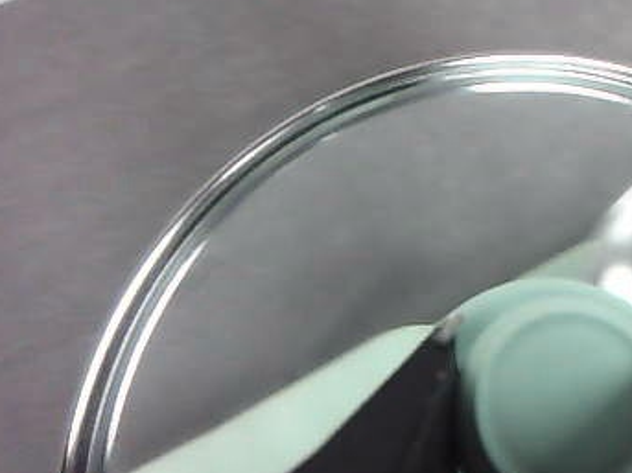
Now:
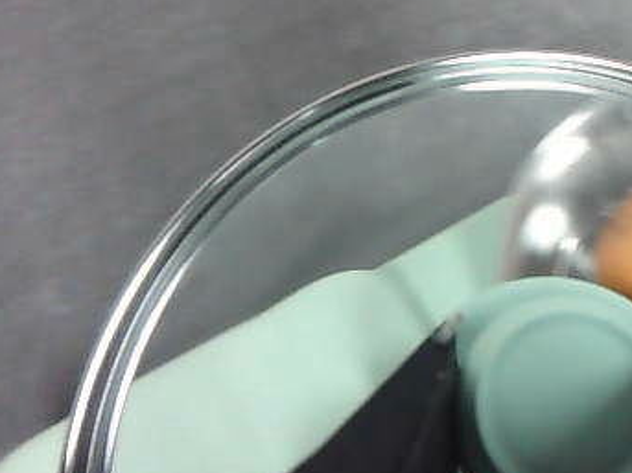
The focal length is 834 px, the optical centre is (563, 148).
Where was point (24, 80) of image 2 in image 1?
[80, 121]
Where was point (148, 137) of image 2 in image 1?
[202, 182]
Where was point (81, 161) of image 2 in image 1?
[135, 205]
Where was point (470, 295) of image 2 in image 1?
hidden
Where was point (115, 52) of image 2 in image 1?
[171, 95]
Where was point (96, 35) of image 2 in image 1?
[153, 78]
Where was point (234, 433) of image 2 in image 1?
out of view
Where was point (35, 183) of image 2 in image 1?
[88, 226]
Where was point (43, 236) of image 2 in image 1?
[93, 281]
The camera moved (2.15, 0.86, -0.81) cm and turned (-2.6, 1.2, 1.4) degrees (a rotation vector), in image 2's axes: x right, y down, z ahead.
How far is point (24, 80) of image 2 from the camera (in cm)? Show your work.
In image 1: (80, 121)
Lens distortion: small
With the camera's turn undone = (80, 121) rotated by (2.6, -1.2, -1.4) degrees = (54, 95)
Shift in x = 54 - 24 = 30 px
Pixels from centre = 54 - 563 = -509 px
Depth = (focal length * move right - pixels from centre * move ahead) / shift = (834 * 2.15 - (-509) * (-0.81)) / 30 = (1793.1 - 412.29) / 30 = 1380.81 / 30 = 46.0 cm
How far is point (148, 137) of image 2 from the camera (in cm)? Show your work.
In image 1: (202, 182)
Lens distortion: small
With the camera's turn undone = (202, 182) rotated by (2.6, -1.2, -1.4) degrees = (182, 153)
Shift in x = 182 - 148 = 34 px
Pixels from centre = 182 - 563 = -381 px
Depth = (focal length * move right - pixels from centre * move ahead) / shift = (834 * 2.15 - (-381) * (-0.81)) / 34 = (1793.1 - 308.61) / 34 = 1484.49 / 34 = 43.7 cm
